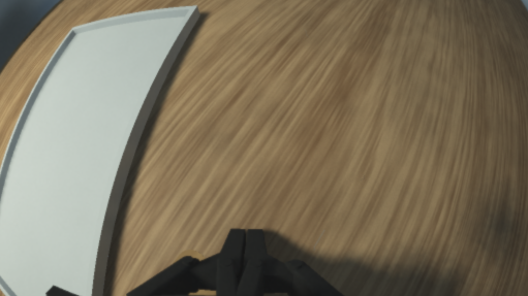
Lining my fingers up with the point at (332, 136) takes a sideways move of 4.8 centimeters to the right.
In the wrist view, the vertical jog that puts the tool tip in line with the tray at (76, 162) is 3.2 centimeters up.
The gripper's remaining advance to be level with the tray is 2.8 centimeters.
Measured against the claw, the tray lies left.
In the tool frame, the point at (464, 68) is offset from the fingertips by 19.7 centimeters to the right, 11.3 centimeters up and 6.9 centimeters forward.
